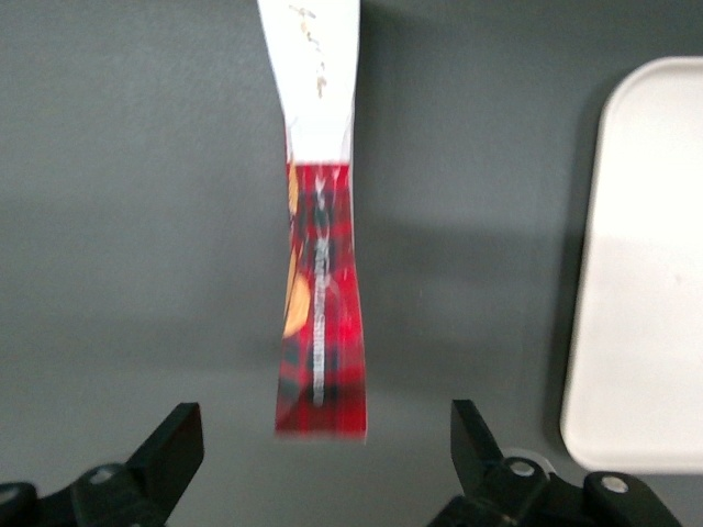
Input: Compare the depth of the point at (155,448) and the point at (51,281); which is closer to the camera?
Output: The point at (155,448)
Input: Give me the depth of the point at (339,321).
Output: Roughly 16.7 cm
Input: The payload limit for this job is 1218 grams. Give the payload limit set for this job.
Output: 1218 grams
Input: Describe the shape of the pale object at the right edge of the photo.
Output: Rectangular with rounded corners
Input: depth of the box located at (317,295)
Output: Roughly 16.2 cm
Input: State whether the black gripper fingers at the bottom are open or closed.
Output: The gripper fingers are open, with a wide gap between them.
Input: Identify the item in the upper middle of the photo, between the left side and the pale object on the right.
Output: It is a long, narrow package with a red tartan lower part and a white upper part.
